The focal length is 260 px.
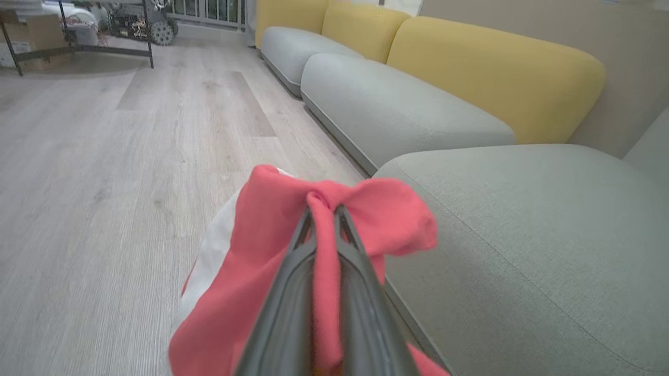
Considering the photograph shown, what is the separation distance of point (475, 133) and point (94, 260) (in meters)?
1.186

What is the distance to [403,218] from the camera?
132 millimetres

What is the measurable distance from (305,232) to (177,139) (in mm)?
1243

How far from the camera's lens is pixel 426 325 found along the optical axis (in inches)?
18.88

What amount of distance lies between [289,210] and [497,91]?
4.423 ft

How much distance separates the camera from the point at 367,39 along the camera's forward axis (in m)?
1.974

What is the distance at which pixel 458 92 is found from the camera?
1.325 meters

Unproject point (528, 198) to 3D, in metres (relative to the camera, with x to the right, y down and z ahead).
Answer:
(0.382, 0.039, 0.489)

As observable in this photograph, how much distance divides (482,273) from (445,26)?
1495 mm

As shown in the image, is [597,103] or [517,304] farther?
[597,103]

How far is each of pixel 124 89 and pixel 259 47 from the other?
154.7cm

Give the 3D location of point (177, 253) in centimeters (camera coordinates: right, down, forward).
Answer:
(-40.6, 19.6, 66.0)

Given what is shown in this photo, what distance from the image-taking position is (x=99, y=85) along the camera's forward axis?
4.685 feet

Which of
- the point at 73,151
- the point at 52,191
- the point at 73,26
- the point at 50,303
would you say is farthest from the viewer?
the point at 73,26

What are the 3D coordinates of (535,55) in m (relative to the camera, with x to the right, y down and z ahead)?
(0.835, -0.506, 1.012)

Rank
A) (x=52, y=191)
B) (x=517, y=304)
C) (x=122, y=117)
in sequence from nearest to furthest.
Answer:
1. (x=517, y=304)
2. (x=52, y=191)
3. (x=122, y=117)

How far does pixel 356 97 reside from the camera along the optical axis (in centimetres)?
113.7

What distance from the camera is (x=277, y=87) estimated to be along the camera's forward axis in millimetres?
2013

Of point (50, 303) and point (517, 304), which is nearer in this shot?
point (517, 304)

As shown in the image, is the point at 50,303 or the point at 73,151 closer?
the point at 50,303

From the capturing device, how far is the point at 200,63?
217.7 cm

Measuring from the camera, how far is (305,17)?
8.478 ft

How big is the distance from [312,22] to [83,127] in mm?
2282
